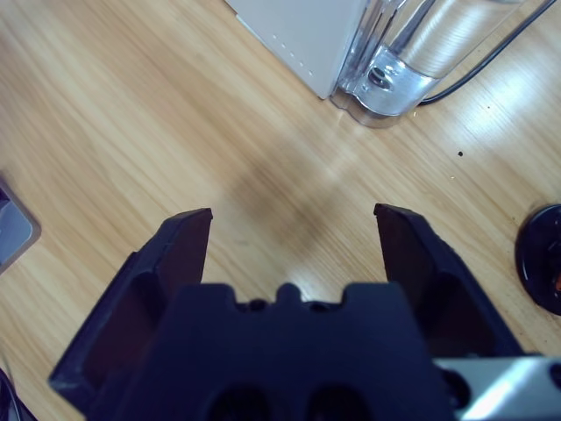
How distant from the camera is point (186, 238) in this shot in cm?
9.6

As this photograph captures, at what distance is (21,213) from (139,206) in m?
0.10

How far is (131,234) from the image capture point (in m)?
0.23

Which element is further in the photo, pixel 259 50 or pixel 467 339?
pixel 259 50

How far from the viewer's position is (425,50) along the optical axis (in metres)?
0.16

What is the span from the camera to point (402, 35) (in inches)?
6.44

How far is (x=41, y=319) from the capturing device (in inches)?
8.53

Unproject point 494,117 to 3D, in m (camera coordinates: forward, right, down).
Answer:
(0.268, 0.216, -0.110)

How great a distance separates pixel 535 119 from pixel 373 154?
187 mm

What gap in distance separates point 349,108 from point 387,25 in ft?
0.28

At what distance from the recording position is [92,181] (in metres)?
0.23

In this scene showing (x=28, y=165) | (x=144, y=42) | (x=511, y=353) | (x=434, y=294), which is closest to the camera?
(x=511, y=353)

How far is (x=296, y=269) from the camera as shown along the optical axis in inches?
9.30

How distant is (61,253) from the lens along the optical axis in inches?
8.80

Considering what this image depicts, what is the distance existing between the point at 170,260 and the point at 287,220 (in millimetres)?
163

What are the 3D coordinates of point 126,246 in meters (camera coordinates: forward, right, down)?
(0.228, -0.141, 0.020)

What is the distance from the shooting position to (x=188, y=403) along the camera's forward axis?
39 millimetres

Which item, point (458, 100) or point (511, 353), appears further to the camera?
point (458, 100)

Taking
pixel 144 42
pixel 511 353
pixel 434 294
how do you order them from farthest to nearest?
pixel 144 42 > pixel 434 294 > pixel 511 353

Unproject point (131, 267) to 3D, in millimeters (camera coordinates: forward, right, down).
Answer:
(75, -45, 13)

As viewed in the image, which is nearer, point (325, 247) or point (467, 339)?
point (467, 339)

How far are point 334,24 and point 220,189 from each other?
153mm

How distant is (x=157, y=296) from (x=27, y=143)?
270 mm
